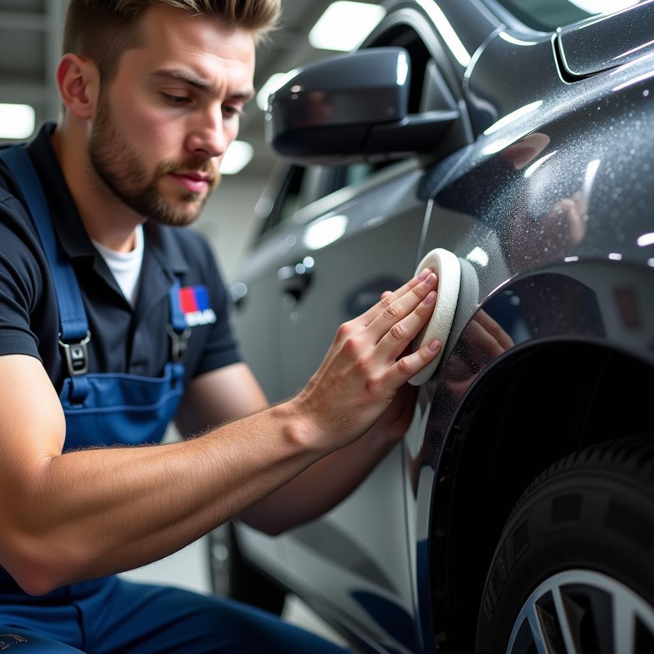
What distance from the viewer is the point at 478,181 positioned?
87cm

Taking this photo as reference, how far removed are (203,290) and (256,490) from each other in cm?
60

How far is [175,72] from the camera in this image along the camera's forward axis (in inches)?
44.2

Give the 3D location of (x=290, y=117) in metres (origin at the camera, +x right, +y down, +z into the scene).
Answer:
(-0.05, -0.29, 1.09)

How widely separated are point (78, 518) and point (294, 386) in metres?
0.75

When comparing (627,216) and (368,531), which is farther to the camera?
(368,531)

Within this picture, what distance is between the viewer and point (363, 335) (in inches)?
35.5

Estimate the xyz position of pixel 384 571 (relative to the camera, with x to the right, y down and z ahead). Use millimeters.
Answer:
(80, 344, 1127)

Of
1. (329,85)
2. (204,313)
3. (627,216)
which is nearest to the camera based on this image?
(627,216)

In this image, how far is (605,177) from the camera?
24.3 inches

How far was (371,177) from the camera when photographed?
4.95ft

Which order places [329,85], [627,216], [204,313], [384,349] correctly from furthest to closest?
[204,313] > [329,85] > [384,349] > [627,216]

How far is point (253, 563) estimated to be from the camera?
2012 mm

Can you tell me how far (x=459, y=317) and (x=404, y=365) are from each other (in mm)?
82

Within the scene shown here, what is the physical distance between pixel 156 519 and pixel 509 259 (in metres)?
0.45

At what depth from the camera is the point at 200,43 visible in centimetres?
114

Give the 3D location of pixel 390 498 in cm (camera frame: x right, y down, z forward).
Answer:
(9, 23, 108)

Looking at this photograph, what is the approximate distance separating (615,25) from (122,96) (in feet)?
2.27

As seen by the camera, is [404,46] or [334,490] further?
[404,46]

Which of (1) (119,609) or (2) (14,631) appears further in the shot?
(1) (119,609)

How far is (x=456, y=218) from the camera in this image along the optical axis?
2.93 feet

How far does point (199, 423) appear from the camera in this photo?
1479 millimetres

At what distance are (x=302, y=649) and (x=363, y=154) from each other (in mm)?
711
